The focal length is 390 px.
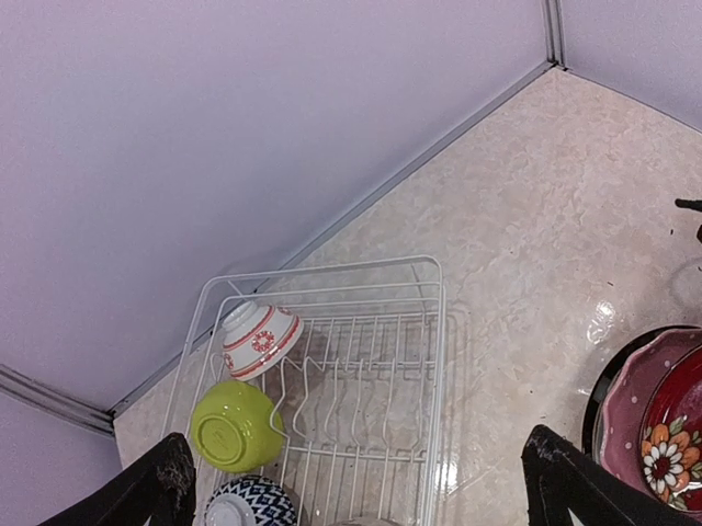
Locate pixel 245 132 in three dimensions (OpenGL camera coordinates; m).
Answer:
(-0.138, 0.169, -0.467)

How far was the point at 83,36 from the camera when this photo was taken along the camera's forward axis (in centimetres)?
28.7

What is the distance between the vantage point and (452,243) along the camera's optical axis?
1.706 ft

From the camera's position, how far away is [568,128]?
0.555 meters

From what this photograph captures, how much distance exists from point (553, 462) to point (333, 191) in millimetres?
559

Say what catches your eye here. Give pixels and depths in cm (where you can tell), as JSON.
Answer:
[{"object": "red-white bowl", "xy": [259, 339], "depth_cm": 41.1}, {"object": "dish rack", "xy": [439, 362]}]

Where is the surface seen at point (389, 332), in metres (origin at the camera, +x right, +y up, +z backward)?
(0.047, -0.087, -0.481)

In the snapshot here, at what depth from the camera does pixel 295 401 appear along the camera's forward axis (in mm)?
475

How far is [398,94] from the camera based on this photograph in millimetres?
564

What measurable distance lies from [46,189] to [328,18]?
0.409 meters

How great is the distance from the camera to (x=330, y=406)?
17.86 inches

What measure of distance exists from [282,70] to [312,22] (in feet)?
0.244

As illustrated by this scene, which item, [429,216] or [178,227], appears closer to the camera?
[178,227]

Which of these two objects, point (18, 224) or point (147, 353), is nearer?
point (18, 224)

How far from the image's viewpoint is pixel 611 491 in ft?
0.184

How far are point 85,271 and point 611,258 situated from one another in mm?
687

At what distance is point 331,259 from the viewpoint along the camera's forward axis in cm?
58.6

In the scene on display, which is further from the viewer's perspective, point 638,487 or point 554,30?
point 554,30
